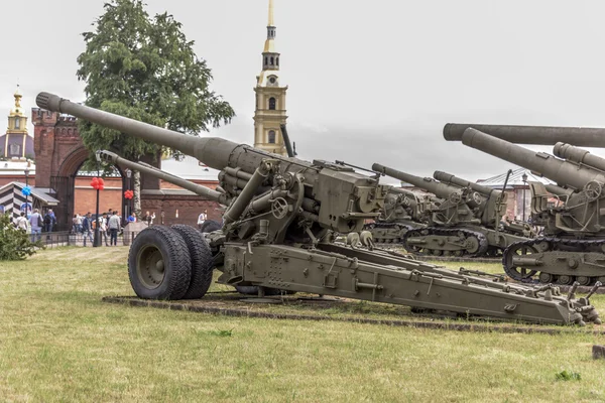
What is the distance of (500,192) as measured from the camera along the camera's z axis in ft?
85.3

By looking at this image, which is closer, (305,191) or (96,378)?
(96,378)

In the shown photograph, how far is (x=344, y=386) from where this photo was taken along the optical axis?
6.79 meters

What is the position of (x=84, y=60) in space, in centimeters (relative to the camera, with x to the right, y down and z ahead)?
(-1085, -699, 4556)

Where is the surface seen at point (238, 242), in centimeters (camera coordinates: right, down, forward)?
(-85, 54, 1215)

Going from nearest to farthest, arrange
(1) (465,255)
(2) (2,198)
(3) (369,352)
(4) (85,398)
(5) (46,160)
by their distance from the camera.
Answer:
(4) (85,398), (3) (369,352), (1) (465,255), (2) (2,198), (5) (46,160)

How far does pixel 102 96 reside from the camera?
44.6 m

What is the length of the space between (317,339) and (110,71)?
38.5 metres

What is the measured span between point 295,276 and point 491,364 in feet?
13.1

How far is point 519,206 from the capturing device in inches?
2283

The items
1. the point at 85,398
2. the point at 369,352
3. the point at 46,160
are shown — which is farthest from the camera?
the point at 46,160

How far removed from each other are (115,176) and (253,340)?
6338 cm

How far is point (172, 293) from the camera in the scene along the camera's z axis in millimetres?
11727

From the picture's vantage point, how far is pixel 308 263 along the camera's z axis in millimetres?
11102

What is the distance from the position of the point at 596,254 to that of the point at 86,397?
1230 cm

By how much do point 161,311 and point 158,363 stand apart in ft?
11.4

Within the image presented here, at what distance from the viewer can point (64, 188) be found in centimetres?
5547

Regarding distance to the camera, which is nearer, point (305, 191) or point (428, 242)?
point (305, 191)

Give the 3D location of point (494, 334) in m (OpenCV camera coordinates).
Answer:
(1.91, 1.33, 9.10)

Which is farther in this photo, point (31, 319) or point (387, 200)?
point (387, 200)

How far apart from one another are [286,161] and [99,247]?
806 inches

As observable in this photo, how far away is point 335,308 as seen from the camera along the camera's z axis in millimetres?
11234

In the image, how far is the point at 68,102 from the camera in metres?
15.6
